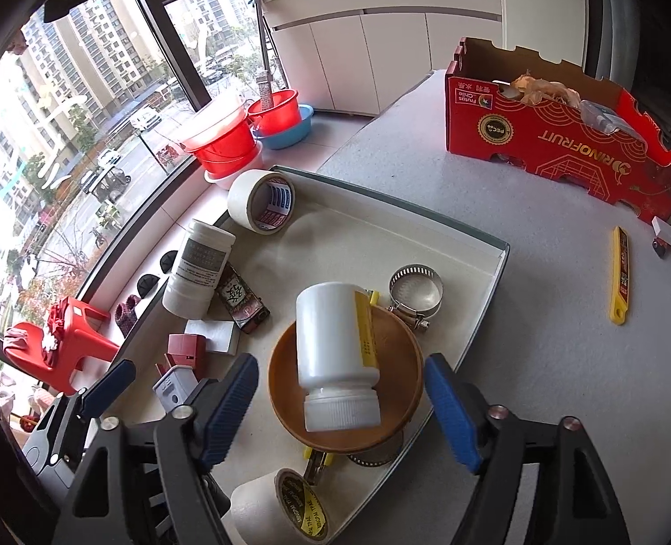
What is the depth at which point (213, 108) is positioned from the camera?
0.920 meters

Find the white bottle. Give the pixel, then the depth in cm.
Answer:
(336, 354), 10.5 cm

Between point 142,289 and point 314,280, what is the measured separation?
32.23 inches

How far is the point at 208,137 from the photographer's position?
96.7cm

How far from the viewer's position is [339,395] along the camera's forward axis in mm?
99

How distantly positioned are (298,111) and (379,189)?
1290 mm

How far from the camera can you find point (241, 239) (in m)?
0.227

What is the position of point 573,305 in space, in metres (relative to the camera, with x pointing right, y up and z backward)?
(0.170, -0.021, -0.140)

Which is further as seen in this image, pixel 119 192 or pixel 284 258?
pixel 119 192

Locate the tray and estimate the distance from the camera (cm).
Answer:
(500, 265), 13.4 cm

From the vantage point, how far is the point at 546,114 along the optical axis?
150mm

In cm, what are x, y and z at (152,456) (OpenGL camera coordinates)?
(-5.9, -5.7, -5.7)

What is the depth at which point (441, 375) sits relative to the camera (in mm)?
92

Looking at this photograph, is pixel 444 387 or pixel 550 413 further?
pixel 550 413

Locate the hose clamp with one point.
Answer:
[416,294]

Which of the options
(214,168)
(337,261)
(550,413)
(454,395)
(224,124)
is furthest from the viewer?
(214,168)

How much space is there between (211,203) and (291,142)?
51.4 cm

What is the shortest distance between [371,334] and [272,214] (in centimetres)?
15.8

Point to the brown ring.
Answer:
[416, 363]

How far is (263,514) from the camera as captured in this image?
83 mm

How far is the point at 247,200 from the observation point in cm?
19.0
